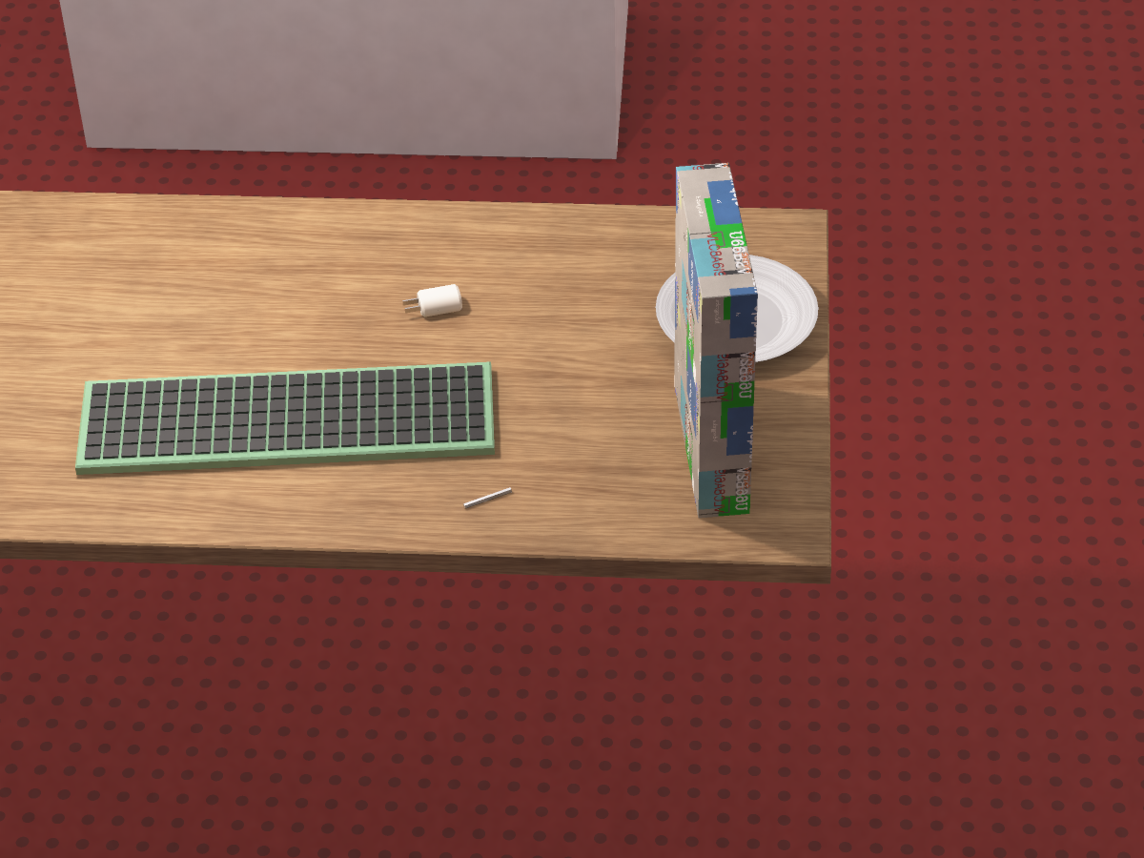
How big is the depth gap between point (814, 592) and point (683, 262)? Measure in feet. -> Point (814, 592) is farther by 3.4 ft.
Judging by depth only, is point (318, 602) nearer to the viewer than the box at (714, 338)? Yes or no? -> No
How far away from the viewer does the charger at (436, 300) sit? Measure in feet. -> It's roughly 9.8 ft from the lens.
Work out how far the keyboard at (286, 418) is from the camera's viewpoint. Measure in feet. -> About 9.4 ft.
